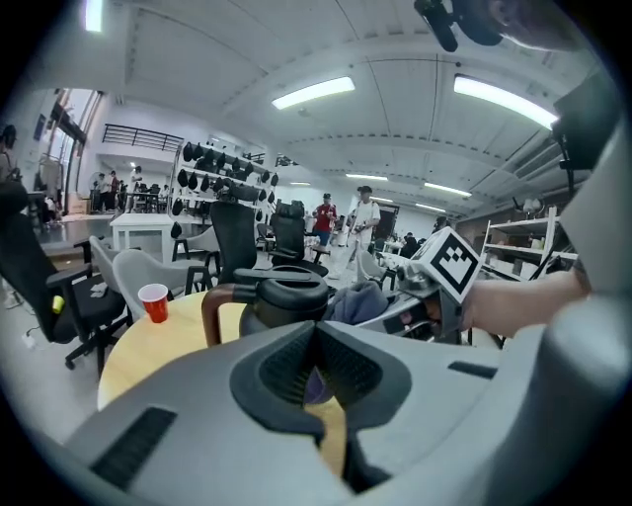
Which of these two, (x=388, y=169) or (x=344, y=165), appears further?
(x=344, y=165)

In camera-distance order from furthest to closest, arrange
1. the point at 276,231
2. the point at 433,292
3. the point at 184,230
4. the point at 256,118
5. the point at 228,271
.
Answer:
the point at 256,118, the point at 184,230, the point at 276,231, the point at 228,271, the point at 433,292

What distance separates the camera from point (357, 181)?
4786 millimetres

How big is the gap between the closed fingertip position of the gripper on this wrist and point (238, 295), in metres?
0.106

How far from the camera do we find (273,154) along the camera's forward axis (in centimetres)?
355.9

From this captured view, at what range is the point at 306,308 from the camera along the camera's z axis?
0.154 meters

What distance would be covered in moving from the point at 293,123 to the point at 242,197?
285.6 centimetres

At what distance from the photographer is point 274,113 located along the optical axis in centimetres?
231.8

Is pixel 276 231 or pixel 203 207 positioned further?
pixel 203 207

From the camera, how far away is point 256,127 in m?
2.948

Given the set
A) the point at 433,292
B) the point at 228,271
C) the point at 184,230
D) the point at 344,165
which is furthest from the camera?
the point at 344,165

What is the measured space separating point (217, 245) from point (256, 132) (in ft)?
10.915

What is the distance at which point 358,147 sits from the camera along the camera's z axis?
10.419 feet

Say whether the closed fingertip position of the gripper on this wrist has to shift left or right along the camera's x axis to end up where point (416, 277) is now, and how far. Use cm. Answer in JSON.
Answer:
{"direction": "right", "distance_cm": 12.3}

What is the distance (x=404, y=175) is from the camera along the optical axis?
12.890 ft

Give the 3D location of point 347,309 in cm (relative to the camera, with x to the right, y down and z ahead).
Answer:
(3.9, 7.1, 16.6)

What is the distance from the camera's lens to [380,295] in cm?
17.0

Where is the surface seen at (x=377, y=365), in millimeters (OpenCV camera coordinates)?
(32, 58, 60)

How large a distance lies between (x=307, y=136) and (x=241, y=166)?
1863 millimetres

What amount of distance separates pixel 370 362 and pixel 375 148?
4.083 metres

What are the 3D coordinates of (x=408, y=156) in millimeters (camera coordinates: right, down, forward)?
(2221, -2185, 2834)

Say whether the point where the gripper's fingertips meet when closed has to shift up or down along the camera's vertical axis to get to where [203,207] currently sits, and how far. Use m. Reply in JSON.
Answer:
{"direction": "up", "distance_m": 0.758}

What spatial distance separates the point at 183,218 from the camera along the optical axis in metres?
1.895

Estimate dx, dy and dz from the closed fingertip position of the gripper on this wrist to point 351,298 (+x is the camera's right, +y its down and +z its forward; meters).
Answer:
(0.036, 0.005, 0.059)

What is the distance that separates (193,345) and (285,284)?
0.294m

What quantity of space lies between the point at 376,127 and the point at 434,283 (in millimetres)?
3283

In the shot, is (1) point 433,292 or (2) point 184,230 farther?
(2) point 184,230
